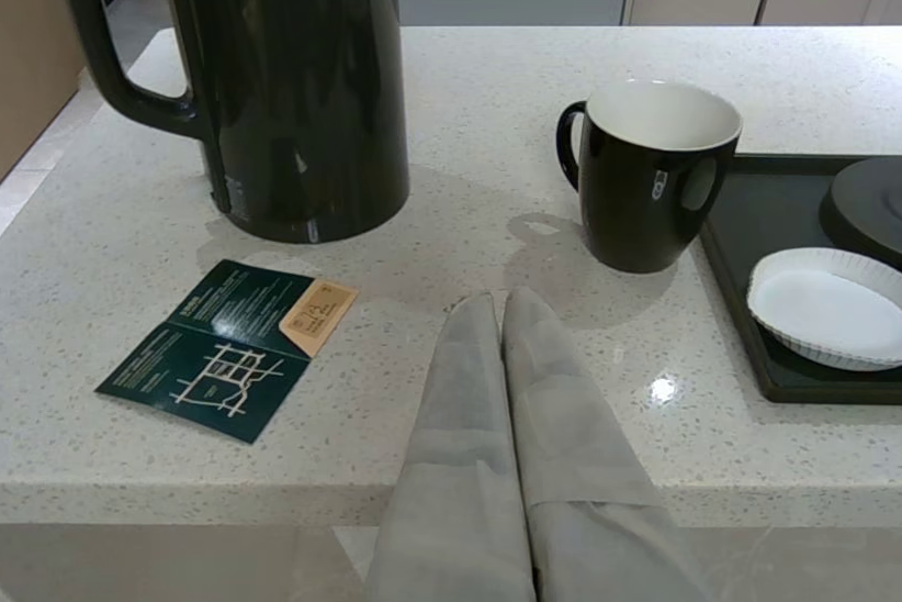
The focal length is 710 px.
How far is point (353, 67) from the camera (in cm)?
42.8
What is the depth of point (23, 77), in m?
2.27
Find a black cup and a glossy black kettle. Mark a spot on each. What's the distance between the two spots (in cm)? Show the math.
Black cup: at (678, 123), depth ≈ 44.9 cm
Glossy black kettle: at (288, 107), depth ≈ 42.7 cm
Gap in the image plane ≈ 24.3 cm
Depth gap = 44.9 - 42.7 = 2.2 cm
Total distance = sqrt(gap in the image plane^2 + depth gap^2) = sqrt(24.3^2 + 2.2^2) = 24.4 cm
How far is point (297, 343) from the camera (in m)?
0.42
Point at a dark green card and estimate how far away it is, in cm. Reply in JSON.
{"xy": [215, 367], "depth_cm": 39.9}
